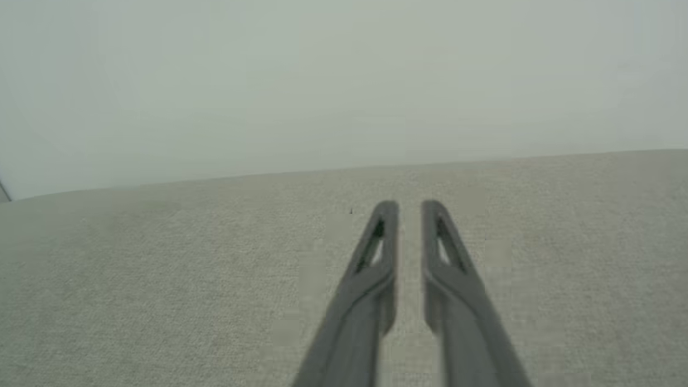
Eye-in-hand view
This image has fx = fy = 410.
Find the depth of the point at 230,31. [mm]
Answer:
664mm
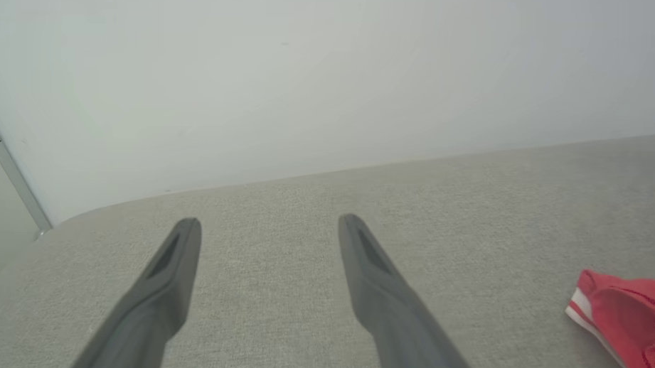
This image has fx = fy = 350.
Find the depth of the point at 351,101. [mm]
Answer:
615mm
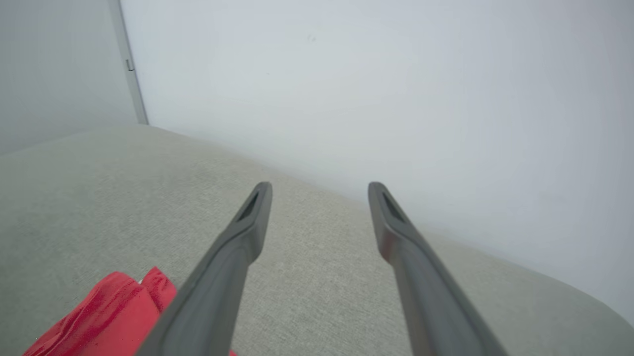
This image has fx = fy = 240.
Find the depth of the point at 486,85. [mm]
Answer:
418mm
